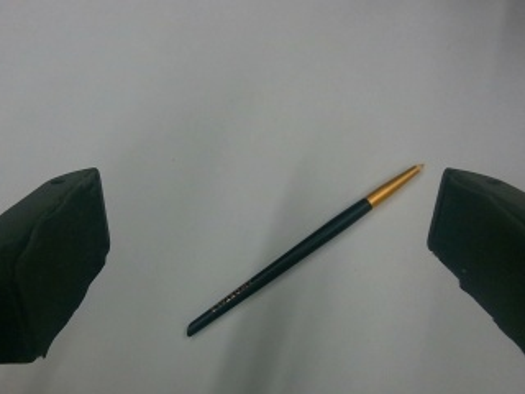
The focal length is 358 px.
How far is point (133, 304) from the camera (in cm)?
17.3
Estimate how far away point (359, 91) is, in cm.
21.6
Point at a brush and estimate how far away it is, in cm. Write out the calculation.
Position in the image: (302, 252)
Endpoints: (188, 330), (421, 166)
Size in the image = √((421 − 188)² + (330 − 166)²) = 285 px
Actual size ≈ 14.8 cm
Depth = focal length × actual size ÷ size in the image = 358 × 14.8 ÷ 285 = 18.6 cm
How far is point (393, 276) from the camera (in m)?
0.176
